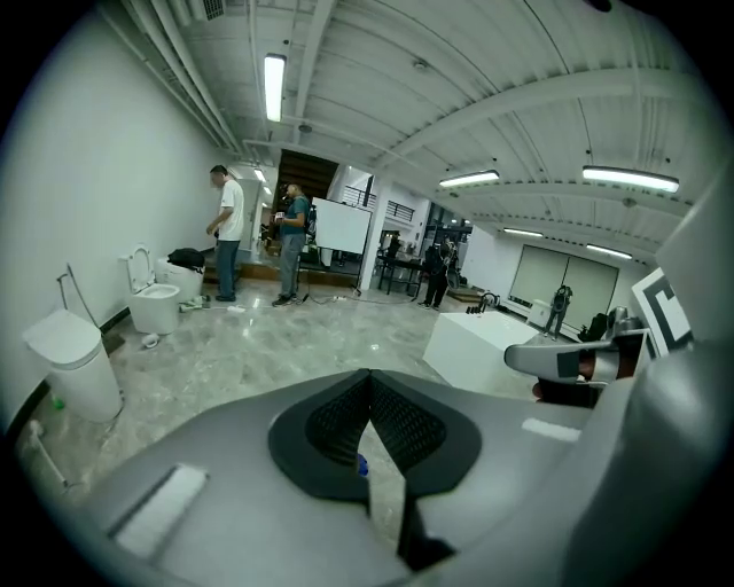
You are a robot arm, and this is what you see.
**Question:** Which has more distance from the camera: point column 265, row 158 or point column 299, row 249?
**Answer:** Point column 265, row 158 sits farther back.

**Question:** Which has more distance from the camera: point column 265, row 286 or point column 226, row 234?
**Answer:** Point column 265, row 286 sits farther back.

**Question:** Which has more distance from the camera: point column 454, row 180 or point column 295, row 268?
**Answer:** Point column 454, row 180 sits farther back.

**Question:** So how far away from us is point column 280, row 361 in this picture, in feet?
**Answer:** Roughly 4.2 feet.

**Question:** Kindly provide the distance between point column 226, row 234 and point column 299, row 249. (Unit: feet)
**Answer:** Estimated: 3.1 feet.

